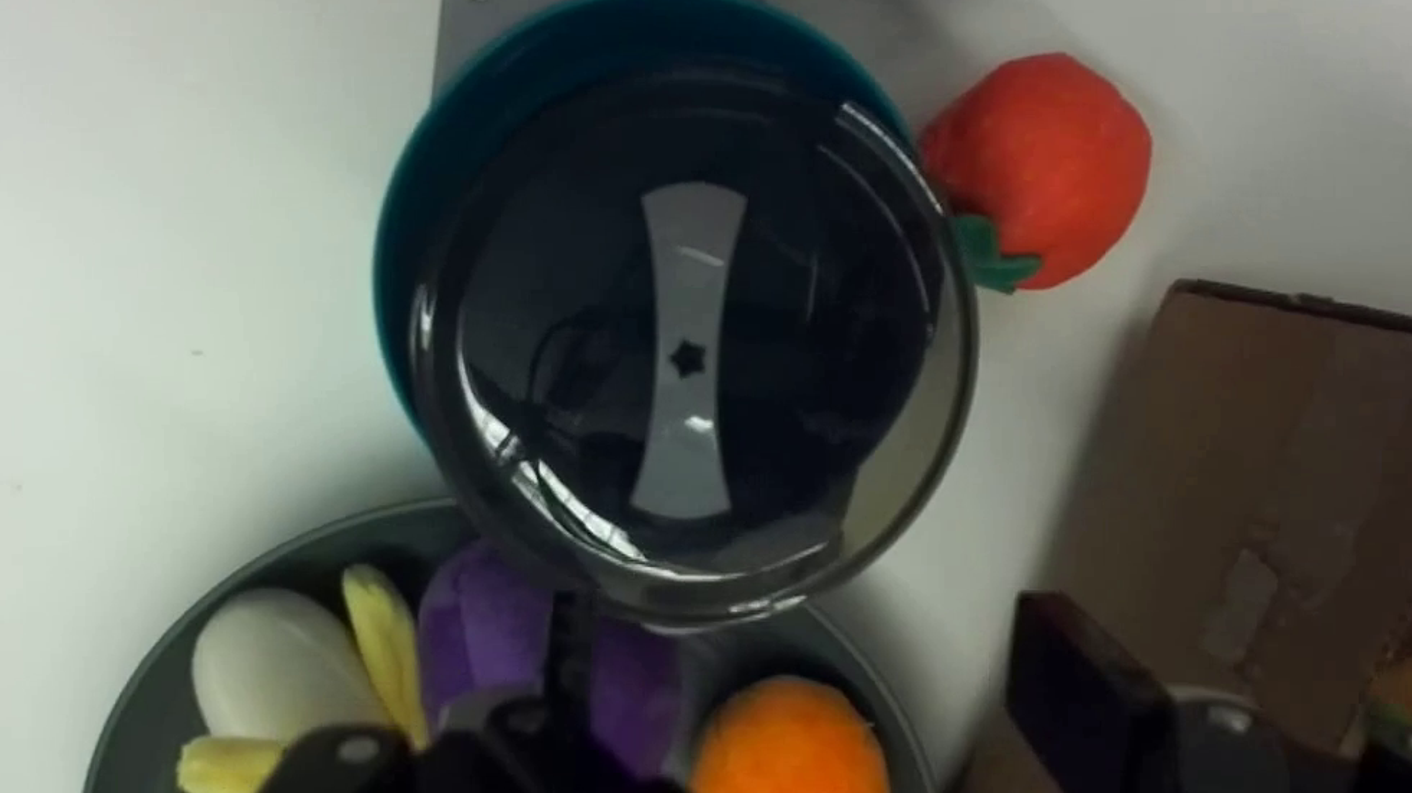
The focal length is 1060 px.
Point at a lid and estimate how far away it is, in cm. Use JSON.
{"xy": [688, 436], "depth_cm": 20.8}
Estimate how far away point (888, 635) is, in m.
0.31
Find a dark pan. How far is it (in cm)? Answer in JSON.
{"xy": [133, 775], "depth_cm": 29.3}
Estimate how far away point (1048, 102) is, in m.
0.24
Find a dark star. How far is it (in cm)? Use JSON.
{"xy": [688, 359], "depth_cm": 20.4}
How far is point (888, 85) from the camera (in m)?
0.27
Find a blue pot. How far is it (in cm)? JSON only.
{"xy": [423, 197], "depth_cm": 20.5}
